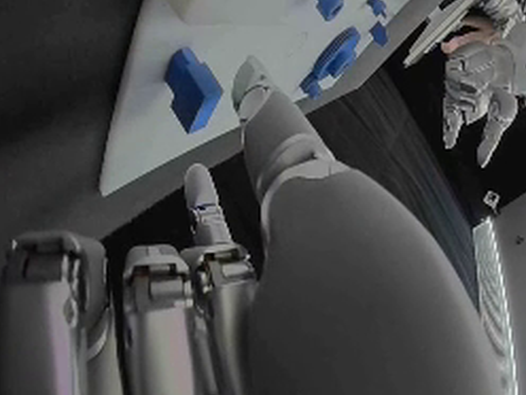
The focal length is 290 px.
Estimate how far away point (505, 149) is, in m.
2.388
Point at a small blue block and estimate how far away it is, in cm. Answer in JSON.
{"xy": [194, 90], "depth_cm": 11.6}
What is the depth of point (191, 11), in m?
0.085
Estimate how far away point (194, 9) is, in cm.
8.6
